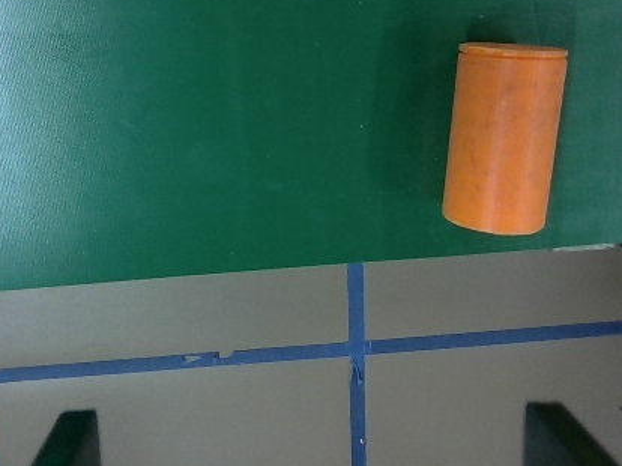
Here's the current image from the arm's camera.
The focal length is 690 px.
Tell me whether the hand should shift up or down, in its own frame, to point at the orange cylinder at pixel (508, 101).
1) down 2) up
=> 2
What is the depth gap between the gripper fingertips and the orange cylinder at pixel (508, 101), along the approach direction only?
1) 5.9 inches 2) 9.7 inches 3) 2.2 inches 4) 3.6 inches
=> 1
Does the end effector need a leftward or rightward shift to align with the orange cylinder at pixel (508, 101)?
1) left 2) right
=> 2
